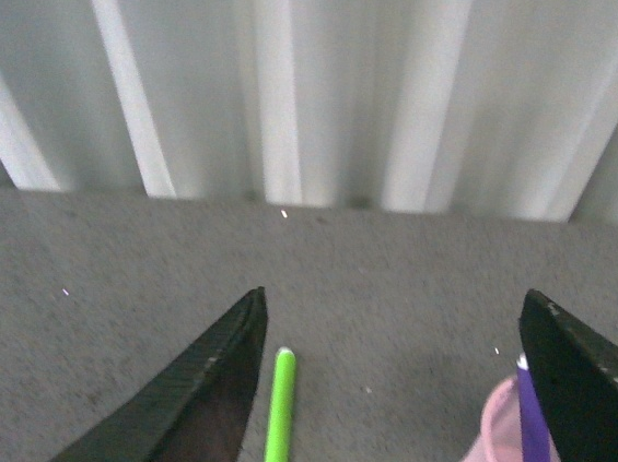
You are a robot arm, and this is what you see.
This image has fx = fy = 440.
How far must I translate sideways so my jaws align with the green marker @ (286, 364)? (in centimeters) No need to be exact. left: 6
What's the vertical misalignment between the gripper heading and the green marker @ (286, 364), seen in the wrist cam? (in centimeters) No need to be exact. down: 21
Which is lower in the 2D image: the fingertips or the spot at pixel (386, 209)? the fingertips
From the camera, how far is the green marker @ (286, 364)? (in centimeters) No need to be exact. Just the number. 35
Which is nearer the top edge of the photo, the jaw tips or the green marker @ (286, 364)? the jaw tips
